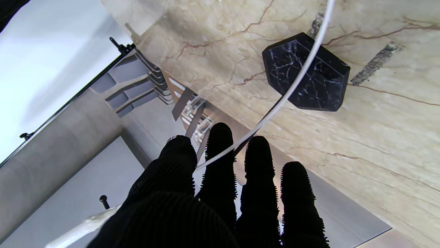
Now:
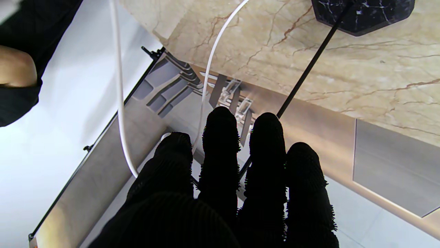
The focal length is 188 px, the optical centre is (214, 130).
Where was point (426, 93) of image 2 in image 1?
[347, 163]
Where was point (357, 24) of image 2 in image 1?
[298, 101]
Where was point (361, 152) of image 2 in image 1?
hidden
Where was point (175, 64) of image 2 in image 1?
[145, 63]
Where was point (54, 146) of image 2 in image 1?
out of view
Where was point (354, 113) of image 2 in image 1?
[295, 158]
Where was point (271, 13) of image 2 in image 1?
[233, 60]
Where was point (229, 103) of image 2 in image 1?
[191, 118]
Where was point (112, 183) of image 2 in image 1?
[50, 180]
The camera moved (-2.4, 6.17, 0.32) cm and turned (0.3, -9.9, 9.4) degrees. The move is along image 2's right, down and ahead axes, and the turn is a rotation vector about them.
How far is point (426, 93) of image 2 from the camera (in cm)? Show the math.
Same point in image 1: (347, 163)
Lens distortion: too large to triangulate
Depth ≈ 23.8 cm
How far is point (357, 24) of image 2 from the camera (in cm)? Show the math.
Same point in image 1: (298, 101)
Lens distortion: small
With the camera's turn undone = (298, 101) rotated by (-0.3, 9.9, -9.4) degrees = (334, 82)
Parallax in y = 82 − 24 = 58 px
Pixels from centre = 82 − 130 = -48 px
Depth = (focal length × move down − pixels from centre × move ahead) ÷ parallax = (188 × 6.17 − (-48) × 0.32) ÷ 58 = (1159.96 − (-15.36)) ÷ 58 = 1175.32 ÷ 58 = 20.3 cm
